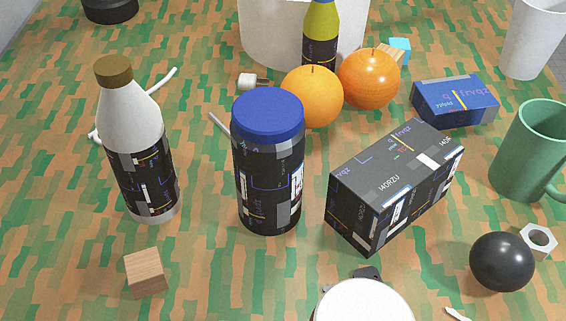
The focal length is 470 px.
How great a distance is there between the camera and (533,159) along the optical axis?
18.87 inches

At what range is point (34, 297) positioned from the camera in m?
0.445

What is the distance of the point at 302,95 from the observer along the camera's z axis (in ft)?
1.807

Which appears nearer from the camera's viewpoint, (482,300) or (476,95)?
(482,300)

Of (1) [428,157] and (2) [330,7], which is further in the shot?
(2) [330,7]

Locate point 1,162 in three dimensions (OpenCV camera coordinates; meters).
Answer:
(-0.337, 0.003, 0.561)

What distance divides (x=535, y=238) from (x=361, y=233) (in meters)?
0.190

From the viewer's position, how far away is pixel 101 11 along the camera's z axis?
2.446ft

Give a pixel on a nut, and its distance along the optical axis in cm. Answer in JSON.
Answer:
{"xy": [540, 237], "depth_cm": 48.5}

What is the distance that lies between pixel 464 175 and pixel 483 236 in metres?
0.124

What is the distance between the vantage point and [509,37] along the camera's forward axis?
25.62 inches

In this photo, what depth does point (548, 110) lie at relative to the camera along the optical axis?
50.3 cm

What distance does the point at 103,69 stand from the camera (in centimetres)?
38.0

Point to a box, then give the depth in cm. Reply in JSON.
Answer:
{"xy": [390, 184], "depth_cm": 44.0}

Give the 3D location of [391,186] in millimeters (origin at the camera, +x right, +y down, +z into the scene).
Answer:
(101, 25, 439)

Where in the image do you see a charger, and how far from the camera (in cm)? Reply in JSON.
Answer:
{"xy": [250, 81], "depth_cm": 64.3}

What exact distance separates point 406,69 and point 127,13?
45.5cm

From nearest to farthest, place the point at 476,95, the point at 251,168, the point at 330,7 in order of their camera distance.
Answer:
the point at 251,168, the point at 330,7, the point at 476,95

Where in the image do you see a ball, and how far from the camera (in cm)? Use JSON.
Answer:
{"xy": [502, 261], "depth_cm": 41.7}

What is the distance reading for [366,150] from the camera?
0.471 meters

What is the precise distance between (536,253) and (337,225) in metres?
0.199
